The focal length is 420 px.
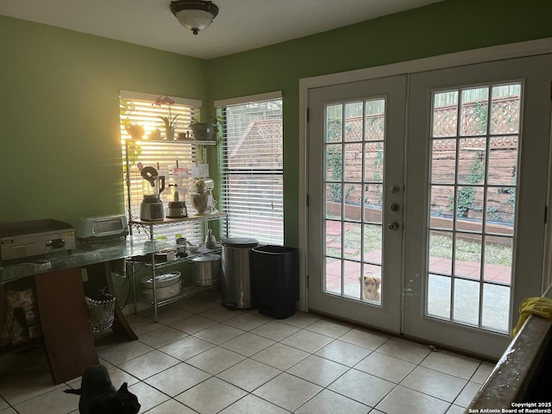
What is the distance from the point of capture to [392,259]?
10.8 feet

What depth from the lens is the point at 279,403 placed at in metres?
2.42

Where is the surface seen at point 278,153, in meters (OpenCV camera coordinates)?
(0.02, -0.51, 3.99)

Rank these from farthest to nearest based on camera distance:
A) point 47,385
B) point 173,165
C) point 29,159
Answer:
1. point 173,165
2. point 29,159
3. point 47,385

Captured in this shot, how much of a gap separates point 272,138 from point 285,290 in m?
1.43

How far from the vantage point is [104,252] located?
3.05m

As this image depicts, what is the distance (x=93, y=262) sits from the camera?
286cm

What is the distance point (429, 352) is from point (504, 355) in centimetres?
211

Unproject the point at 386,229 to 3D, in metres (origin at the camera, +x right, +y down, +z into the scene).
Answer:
(0.87, 0.18, 3.28)

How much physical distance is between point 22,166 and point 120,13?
1.34m

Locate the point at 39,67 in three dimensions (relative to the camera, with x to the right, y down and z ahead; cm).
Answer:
(-180, -106, 318)

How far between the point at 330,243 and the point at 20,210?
2.47 meters

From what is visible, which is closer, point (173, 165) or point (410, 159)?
point (410, 159)

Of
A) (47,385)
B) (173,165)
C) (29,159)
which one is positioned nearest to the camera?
(47,385)

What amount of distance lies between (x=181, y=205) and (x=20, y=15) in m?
1.88

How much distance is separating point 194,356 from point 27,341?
3.65ft

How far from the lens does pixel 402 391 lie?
99.4 inches

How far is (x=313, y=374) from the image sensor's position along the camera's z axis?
2.74 metres

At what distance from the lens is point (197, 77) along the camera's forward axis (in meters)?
4.34

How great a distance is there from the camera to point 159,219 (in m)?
3.68

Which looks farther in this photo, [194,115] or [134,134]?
[194,115]

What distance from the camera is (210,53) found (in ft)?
13.6

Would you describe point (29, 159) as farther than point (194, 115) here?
No
